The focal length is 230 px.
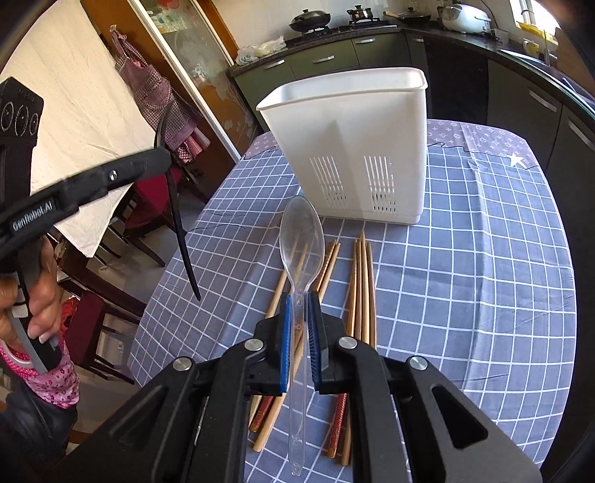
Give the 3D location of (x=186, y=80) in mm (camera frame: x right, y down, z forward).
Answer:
(-543, -824, 823)

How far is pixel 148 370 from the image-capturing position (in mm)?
253

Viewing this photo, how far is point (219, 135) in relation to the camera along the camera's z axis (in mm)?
1120

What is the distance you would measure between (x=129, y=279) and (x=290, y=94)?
2.275m

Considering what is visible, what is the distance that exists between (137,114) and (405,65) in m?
1.760

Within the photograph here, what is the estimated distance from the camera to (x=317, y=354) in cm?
7.8

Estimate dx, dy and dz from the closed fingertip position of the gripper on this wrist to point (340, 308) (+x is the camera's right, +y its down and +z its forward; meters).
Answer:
(0.043, 0.026, 0.088)

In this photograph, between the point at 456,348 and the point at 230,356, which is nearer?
the point at 230,356

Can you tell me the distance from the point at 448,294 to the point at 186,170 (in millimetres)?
1640

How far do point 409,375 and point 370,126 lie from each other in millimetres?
163

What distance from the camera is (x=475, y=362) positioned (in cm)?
13.4

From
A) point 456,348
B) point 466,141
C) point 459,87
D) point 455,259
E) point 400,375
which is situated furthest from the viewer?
point 459,87

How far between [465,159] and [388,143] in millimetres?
204

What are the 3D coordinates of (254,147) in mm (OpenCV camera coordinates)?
(-94, -223, 484)

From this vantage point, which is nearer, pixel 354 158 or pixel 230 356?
pixel 230 356

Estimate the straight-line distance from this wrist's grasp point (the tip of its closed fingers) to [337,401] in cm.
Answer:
11.3

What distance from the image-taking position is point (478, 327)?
150mm

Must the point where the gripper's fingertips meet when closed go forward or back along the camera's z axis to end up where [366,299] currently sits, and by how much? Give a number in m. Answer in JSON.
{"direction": "forward", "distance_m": 0.077}

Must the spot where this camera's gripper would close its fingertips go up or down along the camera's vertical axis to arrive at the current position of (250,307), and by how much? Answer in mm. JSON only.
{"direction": "down", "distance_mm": 35}

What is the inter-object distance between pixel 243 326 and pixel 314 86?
0.885 ft

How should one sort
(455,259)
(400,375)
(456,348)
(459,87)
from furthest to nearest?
(459,87), (455,259), (456,348), (400,375)

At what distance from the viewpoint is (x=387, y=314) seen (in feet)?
0.643

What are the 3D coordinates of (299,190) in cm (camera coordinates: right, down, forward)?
(0.6, -8.1, 33.3)

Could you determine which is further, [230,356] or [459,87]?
[459,87]

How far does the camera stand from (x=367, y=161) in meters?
0.184

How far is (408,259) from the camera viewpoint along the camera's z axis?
216mm

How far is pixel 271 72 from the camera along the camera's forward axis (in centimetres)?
127.1
